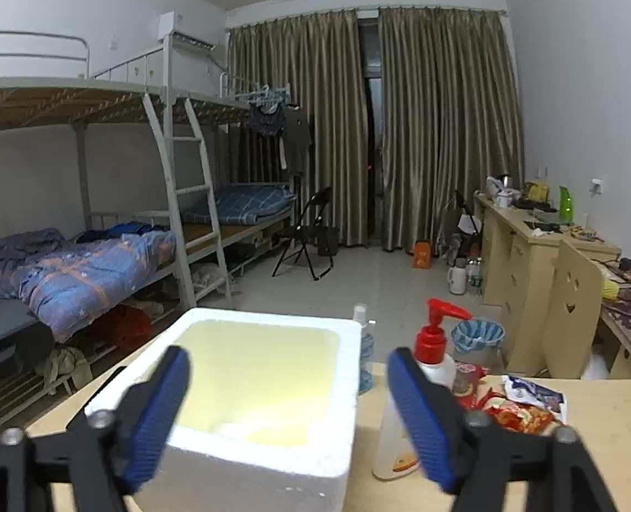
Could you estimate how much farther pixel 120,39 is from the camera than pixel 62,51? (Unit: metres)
approximately 0.48 m
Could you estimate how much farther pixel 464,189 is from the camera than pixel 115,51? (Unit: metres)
approximately 1.07 m
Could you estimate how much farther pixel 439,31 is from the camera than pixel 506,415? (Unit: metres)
approximately 2.45 m
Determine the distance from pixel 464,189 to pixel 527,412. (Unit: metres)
approximately 3.23 m
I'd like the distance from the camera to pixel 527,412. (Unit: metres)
approximately 0.32 m
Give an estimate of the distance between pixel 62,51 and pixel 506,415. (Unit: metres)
approximately 3.01 m
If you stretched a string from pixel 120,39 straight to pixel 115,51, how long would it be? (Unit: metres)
approximately 0.15 m
